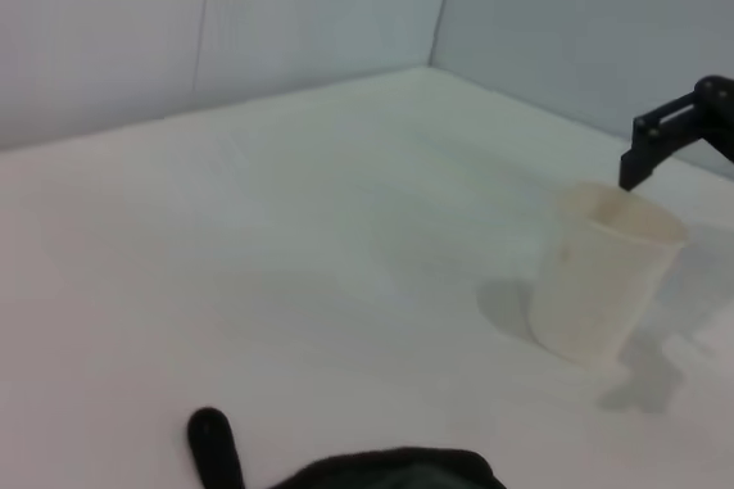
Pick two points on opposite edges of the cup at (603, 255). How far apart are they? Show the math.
Actual span ≈ 9.9 cm
Edge pixels: (552, 351), (636, 195)
Apparent span = √((636 - 552)² + (351 - 195)²) = 177 px
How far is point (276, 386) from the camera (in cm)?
34.1
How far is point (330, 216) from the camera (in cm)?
50.6
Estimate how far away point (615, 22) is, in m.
0.839
